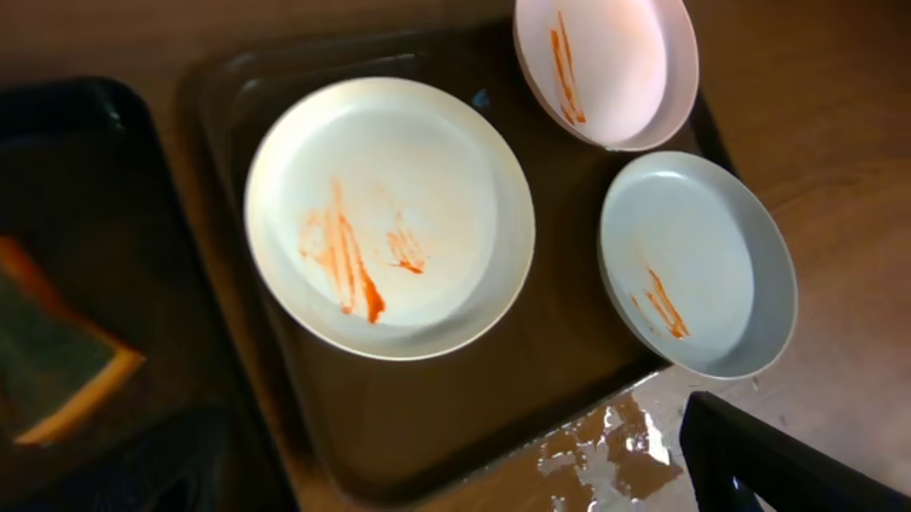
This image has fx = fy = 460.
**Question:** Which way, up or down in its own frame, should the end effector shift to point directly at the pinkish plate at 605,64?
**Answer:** up

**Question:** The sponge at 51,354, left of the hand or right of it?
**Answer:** left

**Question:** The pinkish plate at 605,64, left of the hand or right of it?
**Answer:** right

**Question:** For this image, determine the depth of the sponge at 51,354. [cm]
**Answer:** 21.5 cm

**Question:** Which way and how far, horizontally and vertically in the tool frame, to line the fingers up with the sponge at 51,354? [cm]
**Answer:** left 19.0 cm, then down 6.4 cm

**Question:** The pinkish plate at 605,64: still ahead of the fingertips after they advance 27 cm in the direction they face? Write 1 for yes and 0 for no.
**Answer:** 1

